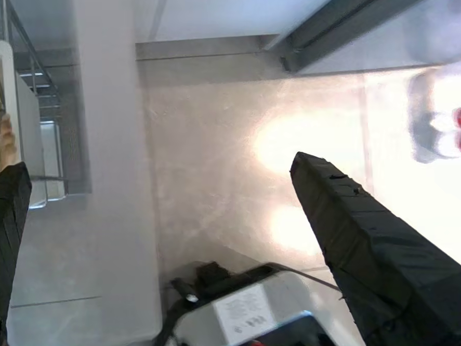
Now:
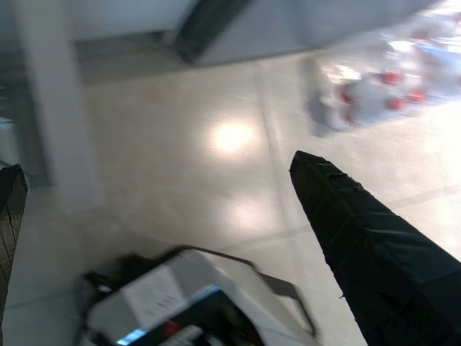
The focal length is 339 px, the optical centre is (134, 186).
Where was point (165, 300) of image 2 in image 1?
[254, 319]
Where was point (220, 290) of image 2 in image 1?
[312, 316]
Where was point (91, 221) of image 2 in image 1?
[171, 224]
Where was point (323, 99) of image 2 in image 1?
[433, 121]
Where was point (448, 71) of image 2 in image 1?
out of view
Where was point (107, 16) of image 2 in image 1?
[224, 18]
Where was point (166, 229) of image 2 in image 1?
[245, 242]
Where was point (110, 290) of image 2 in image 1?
[198, 301]
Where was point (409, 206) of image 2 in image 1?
out of view
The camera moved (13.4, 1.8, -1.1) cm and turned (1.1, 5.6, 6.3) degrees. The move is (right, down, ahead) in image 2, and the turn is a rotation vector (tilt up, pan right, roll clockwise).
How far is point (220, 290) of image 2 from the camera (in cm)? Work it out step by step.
Match in image 1: (312, 316)
Lens distortion: small
Corrected for the turn = (312, 316) rotated by (-1.1, -5.6, -6.3) degrees = (286, 299)
Shift in x = 286 - 220 = 66 px
Pixels from centre = 286 - 134 = 152 px
Depth = (focal length * move right - pixels from centre * move ahead) / shift = (339 * 13.4 - 152 * (-1.1)) / 66 = (4542.6 - (-167.2)) / 66 = 4709.8 / 66 = 71.4 cm
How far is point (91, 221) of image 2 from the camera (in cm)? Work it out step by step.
Match in image 1: (171, 224)
Lens distortion: small
Corrected for the turn = (171, 224) rotated by (-1.1, -5.6, -6.3) degrees = (142, 228)
Shift in x = 142 - 91 = 51 px
Pixels from centre = 142 - 134 = 8 px
Depth = (focal length * move right - pixels from centre * move ahead) / shift = (339 * 13.4 - 8 * (-1.1)) / 51 = (4542.6 - (-8.8)) / 51 = 4551.4 / 51 = 89.2 cm
